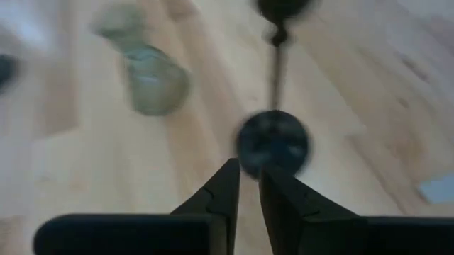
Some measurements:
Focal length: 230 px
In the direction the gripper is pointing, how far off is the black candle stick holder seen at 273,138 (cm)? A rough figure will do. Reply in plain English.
The approach-axis offset between the TCP and the black candle stick holder seen at 273,138 is 8 centimetres.

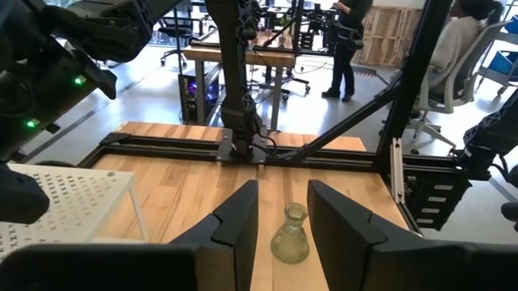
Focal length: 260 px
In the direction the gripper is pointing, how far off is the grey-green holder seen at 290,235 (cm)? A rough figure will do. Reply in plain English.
The approach-axis offset between the TCP and the grey-green holder seen at 290,235 is 29 centimetres.

